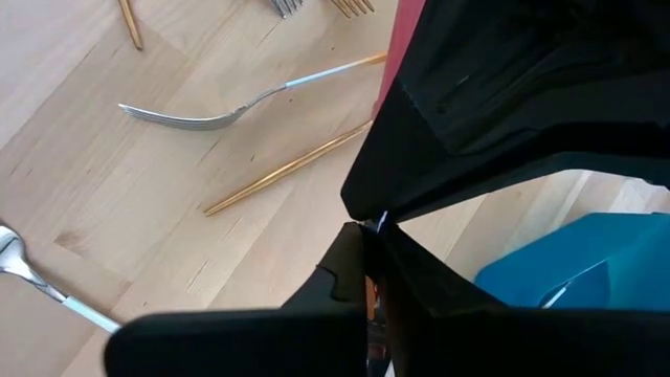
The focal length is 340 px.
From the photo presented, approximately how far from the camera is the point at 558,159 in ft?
0.281

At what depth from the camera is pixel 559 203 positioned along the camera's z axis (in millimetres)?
321

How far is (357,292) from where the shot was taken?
6.4 centimetres

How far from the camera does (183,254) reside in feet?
0.699

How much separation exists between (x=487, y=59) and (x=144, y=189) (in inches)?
7.78

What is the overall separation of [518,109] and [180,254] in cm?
20.7

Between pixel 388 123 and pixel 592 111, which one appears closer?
pixel 592 111

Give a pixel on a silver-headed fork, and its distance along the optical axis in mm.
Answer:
(222,122), 213 mm

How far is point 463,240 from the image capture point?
0.938ft

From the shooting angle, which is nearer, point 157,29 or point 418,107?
point 418,107

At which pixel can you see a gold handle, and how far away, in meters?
(284, 169), 0.230 meters

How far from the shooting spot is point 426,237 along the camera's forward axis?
0.897 feet

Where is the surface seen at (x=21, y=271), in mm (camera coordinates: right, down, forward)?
(-171, 47, 185)

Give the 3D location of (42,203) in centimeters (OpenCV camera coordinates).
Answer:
(-16.1, 0.9, 18.6)

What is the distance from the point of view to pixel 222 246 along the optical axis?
0.723 ft

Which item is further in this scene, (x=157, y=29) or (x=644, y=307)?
(x=644, y=307)

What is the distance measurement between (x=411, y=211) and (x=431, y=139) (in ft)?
0.086

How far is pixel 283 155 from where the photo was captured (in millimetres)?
229

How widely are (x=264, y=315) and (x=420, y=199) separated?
70 millimetres
